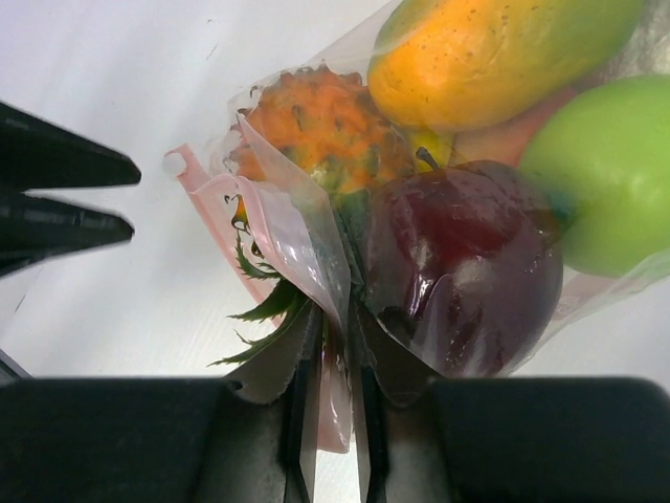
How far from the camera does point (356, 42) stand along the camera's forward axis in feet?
1.024

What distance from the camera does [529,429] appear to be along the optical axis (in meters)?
0.032

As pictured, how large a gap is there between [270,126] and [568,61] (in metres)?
0.127

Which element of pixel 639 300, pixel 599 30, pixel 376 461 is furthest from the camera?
pixel 639 300

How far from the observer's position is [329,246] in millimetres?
132

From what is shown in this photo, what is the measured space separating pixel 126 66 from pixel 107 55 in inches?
1.10

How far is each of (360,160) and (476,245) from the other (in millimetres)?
66

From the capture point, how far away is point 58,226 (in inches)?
4.86

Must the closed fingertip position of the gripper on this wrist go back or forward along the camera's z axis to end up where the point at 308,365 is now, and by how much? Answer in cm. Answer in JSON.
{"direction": "back", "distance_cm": 6.1}

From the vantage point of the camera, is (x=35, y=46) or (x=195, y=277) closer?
(x=195, y=277)

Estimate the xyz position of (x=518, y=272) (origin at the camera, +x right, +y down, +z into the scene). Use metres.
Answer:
(0.058, 0.005, 0.131)

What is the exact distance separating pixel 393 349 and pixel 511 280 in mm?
56

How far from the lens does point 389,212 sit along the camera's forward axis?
0.141m

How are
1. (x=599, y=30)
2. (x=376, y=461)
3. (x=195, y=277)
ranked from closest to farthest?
(x=376, y=461)
(x=599, y=30)
(x=195, y=277)

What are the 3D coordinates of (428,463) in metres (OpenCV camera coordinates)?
(0.009, 0.020, 0.040)

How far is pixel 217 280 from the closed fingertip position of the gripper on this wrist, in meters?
0.186

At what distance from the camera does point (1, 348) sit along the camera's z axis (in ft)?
1.172

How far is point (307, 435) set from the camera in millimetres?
84

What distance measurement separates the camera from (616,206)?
0.141 meters

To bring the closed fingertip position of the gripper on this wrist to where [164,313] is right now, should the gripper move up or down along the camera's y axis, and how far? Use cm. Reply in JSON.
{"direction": "down", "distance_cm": 2.6}

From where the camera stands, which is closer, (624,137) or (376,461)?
(376,461)

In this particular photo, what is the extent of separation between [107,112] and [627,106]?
1.277ft

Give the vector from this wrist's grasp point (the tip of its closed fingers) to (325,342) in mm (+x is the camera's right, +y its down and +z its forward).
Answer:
(-3, 7, -23)

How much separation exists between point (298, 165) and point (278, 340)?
3.62 inches

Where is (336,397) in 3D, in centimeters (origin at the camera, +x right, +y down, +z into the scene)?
(-0.1, 4.4, 12.6)

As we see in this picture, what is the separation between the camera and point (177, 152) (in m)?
0.338

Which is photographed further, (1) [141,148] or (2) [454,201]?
(1) [141,148]
